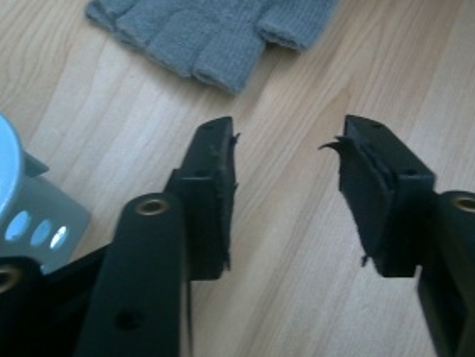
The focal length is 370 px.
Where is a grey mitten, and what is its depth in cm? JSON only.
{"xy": [195, 5], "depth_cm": 19.5}
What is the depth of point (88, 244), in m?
0.155
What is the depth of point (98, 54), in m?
0.188
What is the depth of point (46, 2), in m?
0.197
